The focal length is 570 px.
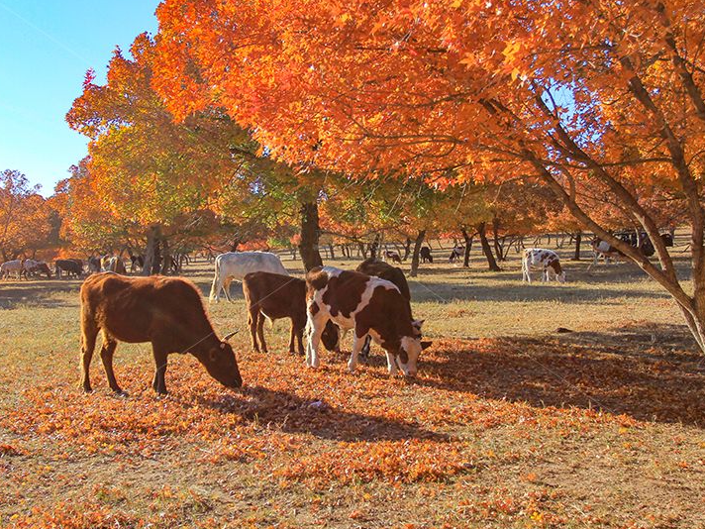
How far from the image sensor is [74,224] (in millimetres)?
43716

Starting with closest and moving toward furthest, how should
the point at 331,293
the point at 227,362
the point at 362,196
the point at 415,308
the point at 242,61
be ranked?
1. the point at 242,61
2. the point at 227,362
3. the point at 331,293
4. the point at 362,196
5. the point at 415,308

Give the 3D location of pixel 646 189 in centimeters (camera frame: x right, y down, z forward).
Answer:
(675, -173, 1307)

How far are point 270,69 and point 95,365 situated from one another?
717 centimetres

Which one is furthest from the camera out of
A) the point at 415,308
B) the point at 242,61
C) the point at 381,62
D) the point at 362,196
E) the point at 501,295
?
the point at 501,295

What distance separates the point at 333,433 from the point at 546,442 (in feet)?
7.78

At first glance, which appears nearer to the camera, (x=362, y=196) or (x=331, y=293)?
(x=331, y=293)

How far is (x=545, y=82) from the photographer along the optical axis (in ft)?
16.8

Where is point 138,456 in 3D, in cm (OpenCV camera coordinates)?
(-222, 198, 602)

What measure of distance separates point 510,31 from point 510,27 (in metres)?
0.03

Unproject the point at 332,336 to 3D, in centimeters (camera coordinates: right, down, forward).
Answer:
(-42, 146, 1175)

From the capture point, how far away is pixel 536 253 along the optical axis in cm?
3050

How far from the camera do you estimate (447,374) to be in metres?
9.80

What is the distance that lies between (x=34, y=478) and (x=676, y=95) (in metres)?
7.70

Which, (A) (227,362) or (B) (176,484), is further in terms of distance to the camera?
(A) (227,362)

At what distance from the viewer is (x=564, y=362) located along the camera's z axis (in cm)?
1083

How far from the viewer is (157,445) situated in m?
6.34

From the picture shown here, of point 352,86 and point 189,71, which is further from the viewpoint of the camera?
point 189,71

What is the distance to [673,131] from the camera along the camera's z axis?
643cm

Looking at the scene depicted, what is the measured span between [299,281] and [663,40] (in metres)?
9.47

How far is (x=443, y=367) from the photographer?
10407mm

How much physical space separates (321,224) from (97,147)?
1873cm

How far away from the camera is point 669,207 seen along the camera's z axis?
15960 mm
